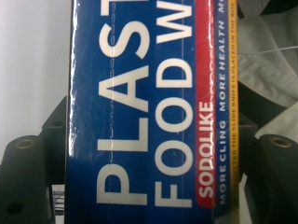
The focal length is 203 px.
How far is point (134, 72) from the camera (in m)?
0.075
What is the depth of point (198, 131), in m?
0.071
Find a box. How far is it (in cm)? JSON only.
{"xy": [147, 116], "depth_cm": 7.3}
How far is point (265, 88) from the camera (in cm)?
29.0
